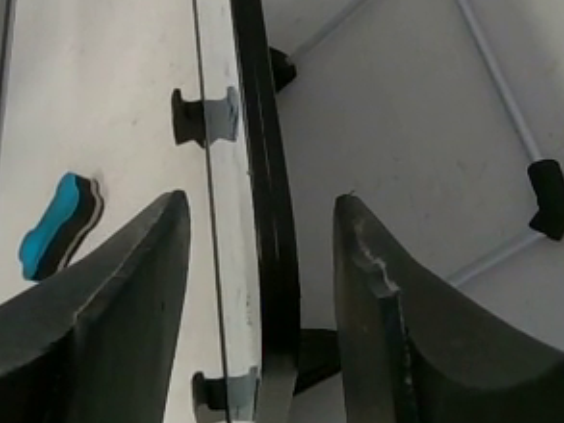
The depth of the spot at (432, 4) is 0.32 m.
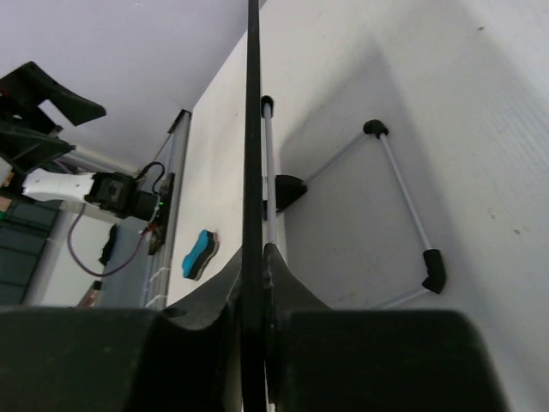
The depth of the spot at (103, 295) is 1.02 m.
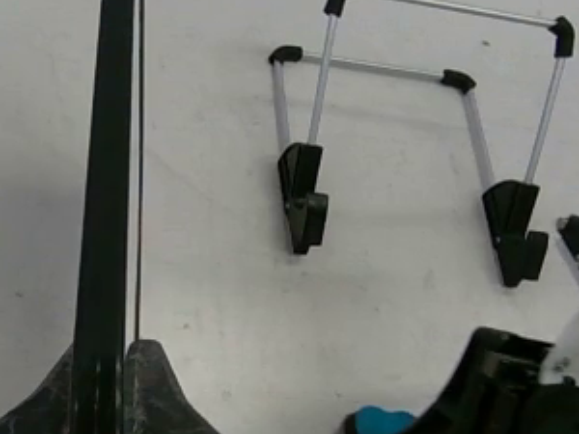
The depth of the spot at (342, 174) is 0.52 m.
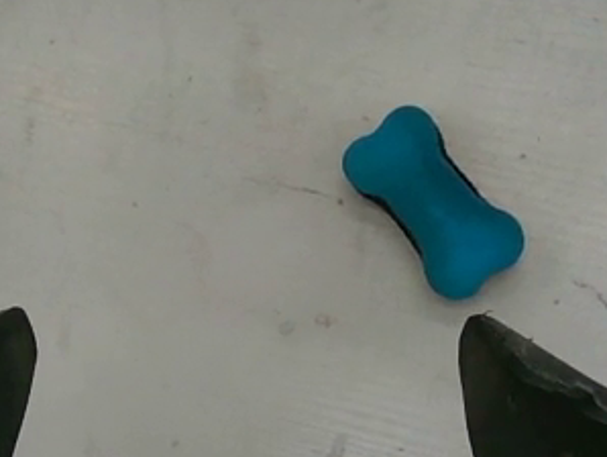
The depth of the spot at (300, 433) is 0.32 m.
